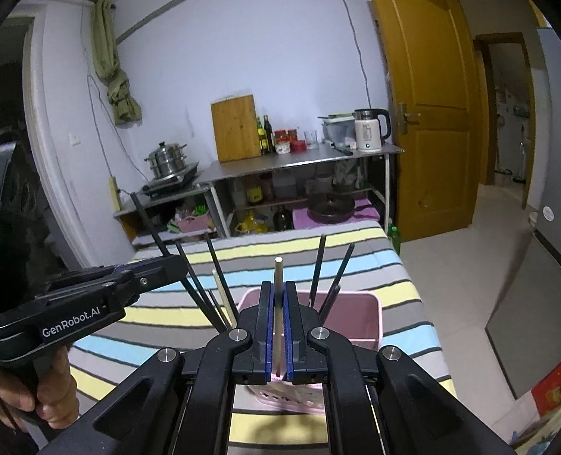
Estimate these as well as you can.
Estimate how far from the lens the spot at [194, 52] is. Tell me briefly.
The spot at [194, 52] sits about 120 cm away.

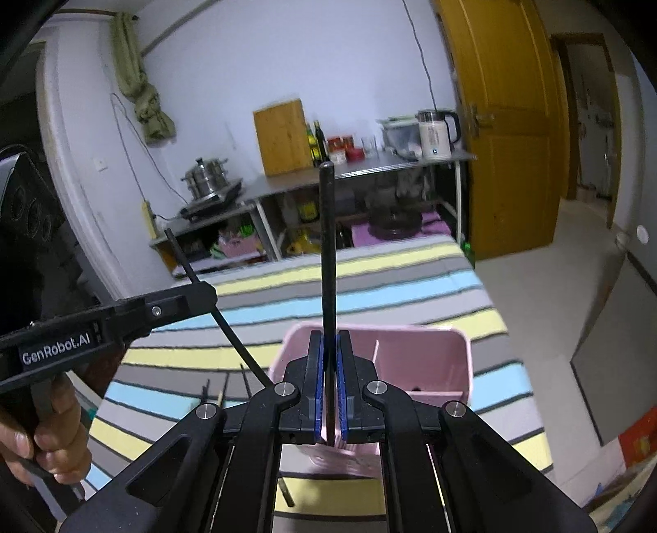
Estimate how far from the lens the spot at [356, 409] is. Tell me briefly.
The spot at [356, 409] sits about 7 cm away.

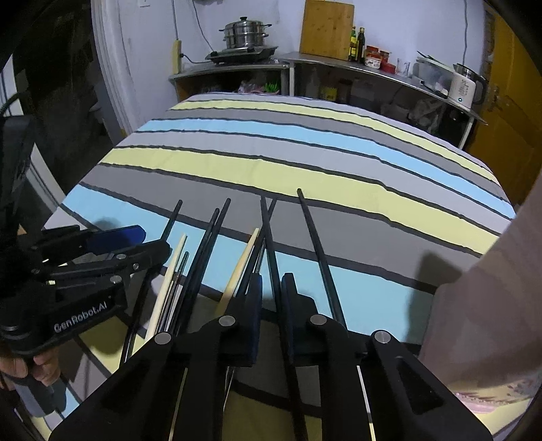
Estimate how far from the lens the spot at [141, 89] is. Tell me briefly.
The spot at [141, 89] sits about 81 cm away.

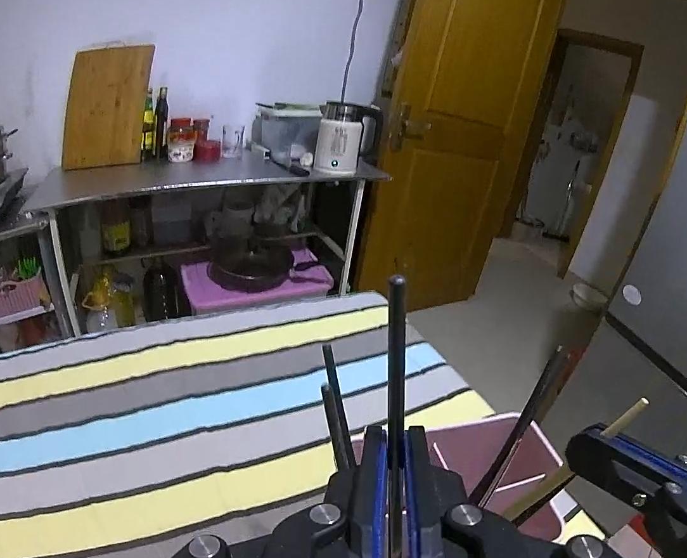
Estimate how far from the lens the spot at [642, 109] is. Tell me briefly.
The spot at [642, 109] sits about 193 cm away.

